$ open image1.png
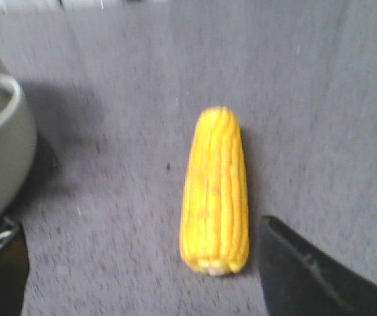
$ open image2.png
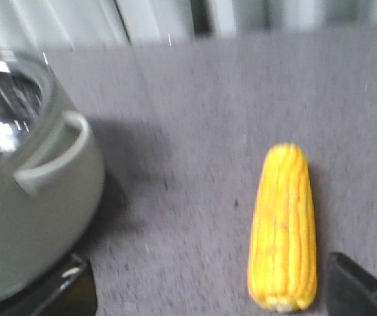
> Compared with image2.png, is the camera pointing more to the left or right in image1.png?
Right
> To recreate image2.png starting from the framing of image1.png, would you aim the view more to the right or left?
Left
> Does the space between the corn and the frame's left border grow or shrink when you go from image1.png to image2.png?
Grow
